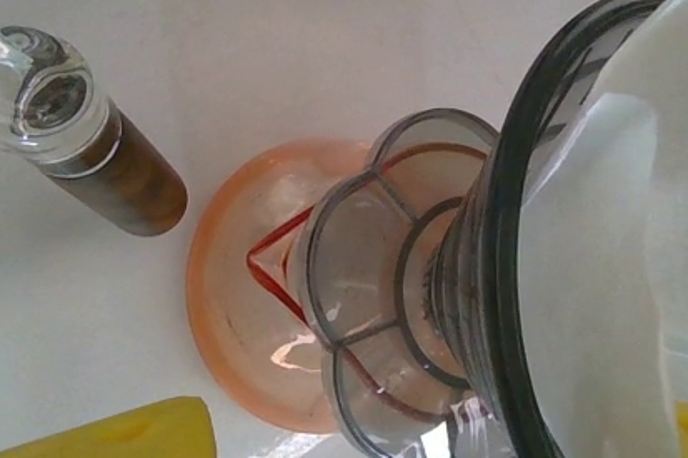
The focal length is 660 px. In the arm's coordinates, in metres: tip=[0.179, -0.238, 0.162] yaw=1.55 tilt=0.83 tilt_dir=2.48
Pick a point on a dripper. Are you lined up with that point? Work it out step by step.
Dripper: at (383, 287)
Spot straight below the gripper: (167, 364)
Error right in the picture ≈ 0.028 m
Error up in the picture ≈ 0.023 m
Picture right, in the arm's axes = (cos(yaw), sin(yaw)) = (cos(1.55), sin(1.55)) = (0.021, 1.000)
Picture up, in the arm's axes = (-sin(yaw), cos(yaw)) = (-1.000, 0.021)
Move = error right × picture right + error up × picture up = 0.028 × (0.021, 1.000) + 0.023 × (-1.000, 0.021) = (-0.022, 0.028) m
Goal = tip + move = (0.179, -0.238) + (-0.022, 0.028) = (0.157, -0.210) m
Length of the move = √((-0.022)² + 0.028²) = 0.036 m
Lined up (within 0.02 m)? 0.036 ≥ 0.02, so no
